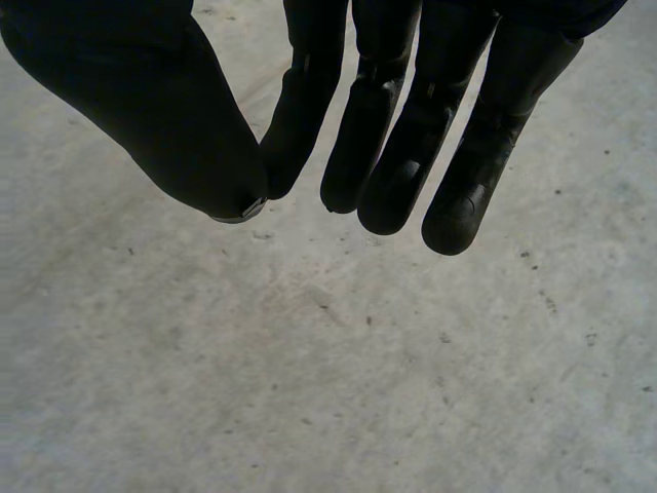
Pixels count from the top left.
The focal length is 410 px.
Quick one: depth of pixel (x=246, y=379)? Measure in centimetres. Format: JSON -> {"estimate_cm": 51.3}
Range to pixel (x=48, y=399)? Measure in centimetres. Format: JSON -> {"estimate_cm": 48.1}
Find the distance between pixel (x=409, y=224) and the camera. Measure in centimetres. Format: JSON -> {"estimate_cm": 60.2}
need distance pixel (x=409, y=224) to pixel (x=380, y=248)
Measure in centimetres. Format: JSON -> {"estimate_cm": 6.0}
